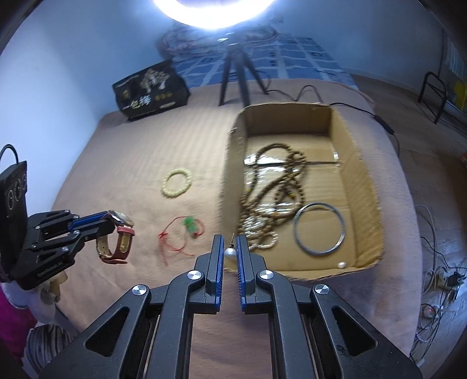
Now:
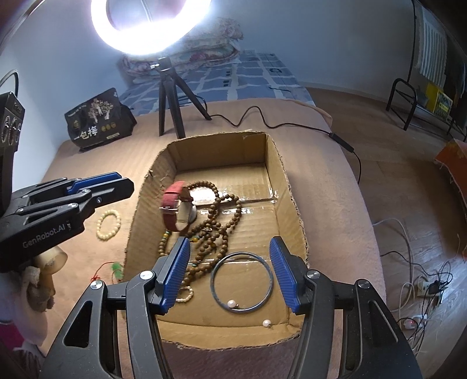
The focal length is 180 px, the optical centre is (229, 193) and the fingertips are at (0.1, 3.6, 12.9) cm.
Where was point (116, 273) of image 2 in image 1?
[189, 227]
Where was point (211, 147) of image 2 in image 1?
[282, 115]
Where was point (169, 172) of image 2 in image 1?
[244, 133]
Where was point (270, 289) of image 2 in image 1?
[343, 235]
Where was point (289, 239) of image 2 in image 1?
[358, 192]
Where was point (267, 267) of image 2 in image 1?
[340, 216]
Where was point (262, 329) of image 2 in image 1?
[338, 270]
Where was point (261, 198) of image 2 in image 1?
[328, 160]
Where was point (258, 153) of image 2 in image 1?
[322, 124]
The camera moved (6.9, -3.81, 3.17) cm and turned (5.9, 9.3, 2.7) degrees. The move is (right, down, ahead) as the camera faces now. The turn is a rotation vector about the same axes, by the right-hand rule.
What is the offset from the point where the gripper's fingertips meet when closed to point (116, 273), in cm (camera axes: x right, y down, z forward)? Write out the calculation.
Same point in image 1: (189, 227)
Lens distortion: too large to triangulate
Depth: about 20.5 cm
Right of the camera: about -16.6 cm
Down from the camera: about 11.7 cm
Offset = (right, down, depth) - fingertips = (-16.6, 11.7, 20.5) - (0.1, 3.6, 12.9) = (-16.7, 8.1, 7.6) cm
Between the fingers? no
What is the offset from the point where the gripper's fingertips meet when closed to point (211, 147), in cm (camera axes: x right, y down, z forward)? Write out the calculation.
Same point in image 1: (282, 115)
Lens distortion: too large to triangulate
Depth: about 27.6 cm
Right of the camera: about -2.9 cm
Down from the camera: about -7.2 cm
Offset = (right, down, depth) - fingertips = (-2.9, -7.2, 27.6) - (0.1, 3.6, 12.9) = (-3.0, -10.8, 14.7) cm
Between the fingers? no
